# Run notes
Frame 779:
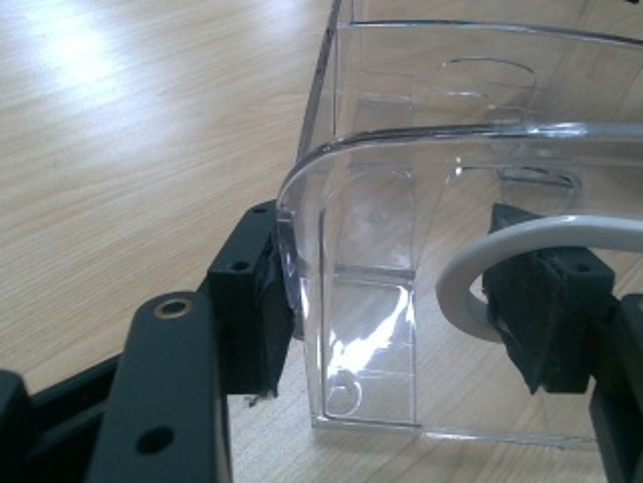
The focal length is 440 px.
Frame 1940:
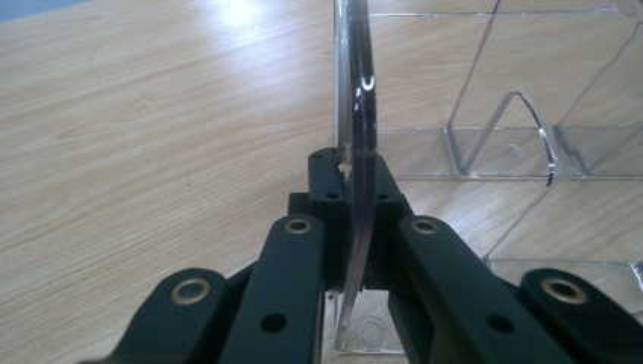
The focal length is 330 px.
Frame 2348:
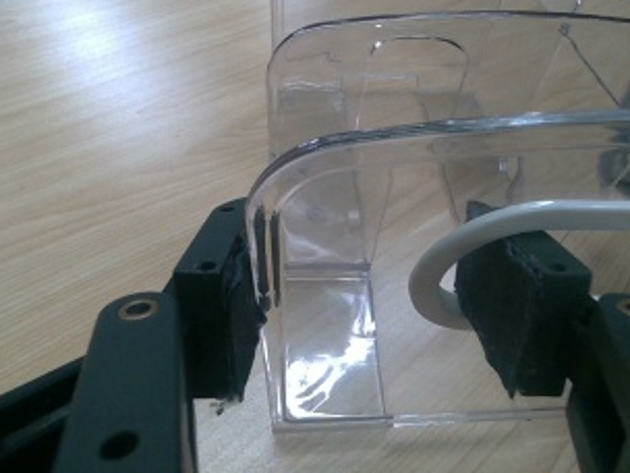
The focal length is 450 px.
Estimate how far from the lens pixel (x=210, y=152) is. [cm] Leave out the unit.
28.0
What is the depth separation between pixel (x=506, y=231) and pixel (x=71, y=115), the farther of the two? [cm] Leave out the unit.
21.2
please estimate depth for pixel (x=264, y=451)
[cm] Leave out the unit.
17.4
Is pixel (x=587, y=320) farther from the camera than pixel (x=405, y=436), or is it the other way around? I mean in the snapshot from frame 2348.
pixel (x=405, y=436)
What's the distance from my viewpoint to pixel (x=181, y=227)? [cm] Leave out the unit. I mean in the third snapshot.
24.2
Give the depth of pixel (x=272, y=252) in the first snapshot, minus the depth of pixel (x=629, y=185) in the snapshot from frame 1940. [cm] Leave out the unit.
-11.6
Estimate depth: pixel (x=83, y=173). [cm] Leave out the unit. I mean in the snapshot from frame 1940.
22.1
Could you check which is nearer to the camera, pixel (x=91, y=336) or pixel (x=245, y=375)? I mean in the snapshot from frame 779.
pixel (x=245, y=375)
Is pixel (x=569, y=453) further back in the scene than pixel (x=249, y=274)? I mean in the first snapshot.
yes
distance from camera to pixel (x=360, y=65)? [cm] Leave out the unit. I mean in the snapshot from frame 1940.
6.4
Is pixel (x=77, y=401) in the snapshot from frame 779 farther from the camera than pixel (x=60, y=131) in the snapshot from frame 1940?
no
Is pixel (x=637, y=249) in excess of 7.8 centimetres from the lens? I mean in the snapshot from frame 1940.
yes
